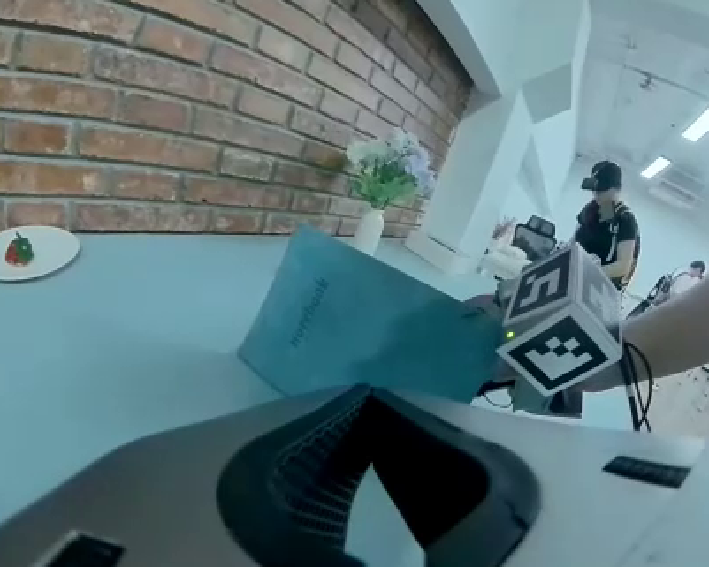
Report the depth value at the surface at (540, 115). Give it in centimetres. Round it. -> 92cm
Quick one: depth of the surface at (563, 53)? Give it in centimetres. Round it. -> 57cm
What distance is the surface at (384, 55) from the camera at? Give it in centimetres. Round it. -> 52cm
